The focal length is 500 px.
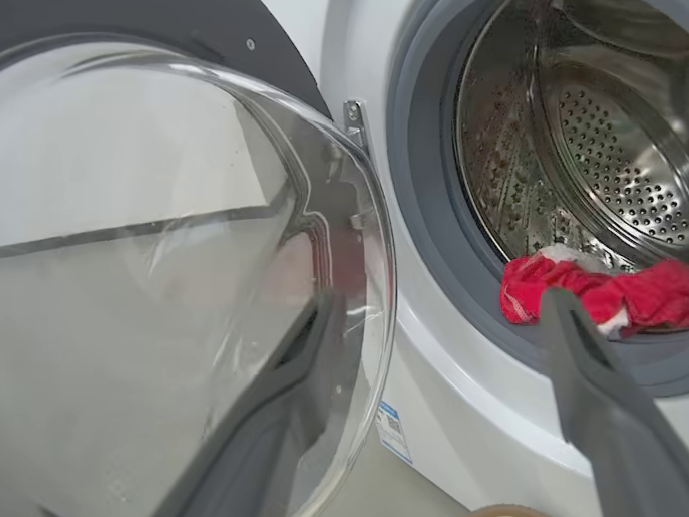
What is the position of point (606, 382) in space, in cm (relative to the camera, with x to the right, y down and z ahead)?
(4.2, 2.0, 7.4)

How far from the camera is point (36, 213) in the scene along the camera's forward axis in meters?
0.239

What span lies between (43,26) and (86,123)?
46 mm

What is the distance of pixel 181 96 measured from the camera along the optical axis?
0.286 metres

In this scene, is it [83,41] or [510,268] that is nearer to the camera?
[83,41]

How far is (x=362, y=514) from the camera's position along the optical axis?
685 millimetres

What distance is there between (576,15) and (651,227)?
1.003ft

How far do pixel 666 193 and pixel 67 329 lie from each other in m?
0.668

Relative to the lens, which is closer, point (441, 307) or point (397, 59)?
point (397, 59)

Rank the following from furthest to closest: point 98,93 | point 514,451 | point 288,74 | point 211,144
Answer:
point 514,451
point 288,74
point 211,144
point 98,93

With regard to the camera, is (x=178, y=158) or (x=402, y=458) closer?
(x=178, y=158)

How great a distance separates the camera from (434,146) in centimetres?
46.0

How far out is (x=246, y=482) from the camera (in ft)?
0.226

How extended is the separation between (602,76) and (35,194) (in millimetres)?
644

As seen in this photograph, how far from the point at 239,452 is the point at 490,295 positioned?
424mm

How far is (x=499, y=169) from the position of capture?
26.61 inches

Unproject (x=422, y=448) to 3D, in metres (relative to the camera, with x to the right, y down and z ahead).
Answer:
(0.102, 0.252, 0.644)

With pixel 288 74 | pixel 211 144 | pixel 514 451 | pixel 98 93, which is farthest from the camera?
pixel 514 451

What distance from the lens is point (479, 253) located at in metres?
0.501

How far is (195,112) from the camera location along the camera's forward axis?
291 mm

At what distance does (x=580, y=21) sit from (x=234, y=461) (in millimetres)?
706

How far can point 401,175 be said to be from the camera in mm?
457

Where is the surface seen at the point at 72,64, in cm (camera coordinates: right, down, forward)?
(-12.6, -9.0, 25.0)
